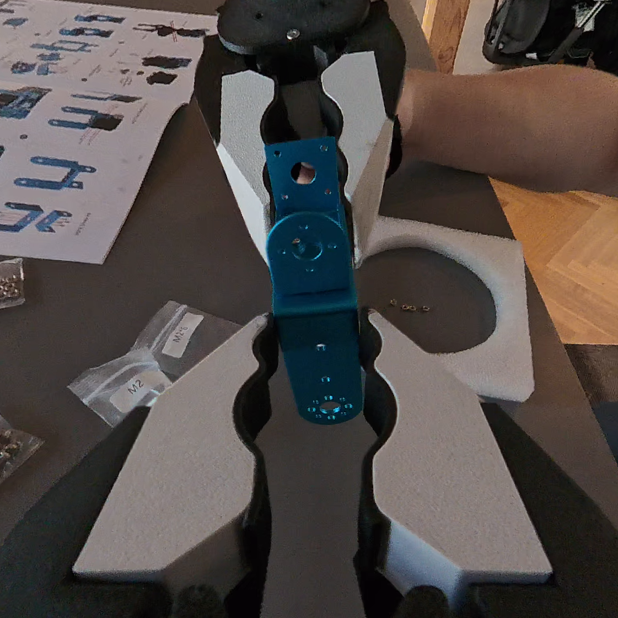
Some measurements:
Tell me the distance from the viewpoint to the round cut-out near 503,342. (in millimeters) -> 232
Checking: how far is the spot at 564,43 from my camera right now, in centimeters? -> 252.0
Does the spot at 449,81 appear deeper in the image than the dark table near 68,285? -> Yes
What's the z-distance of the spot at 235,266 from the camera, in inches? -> 10.9
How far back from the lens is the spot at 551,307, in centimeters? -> 178.4
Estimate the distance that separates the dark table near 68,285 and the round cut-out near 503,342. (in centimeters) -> 24.4
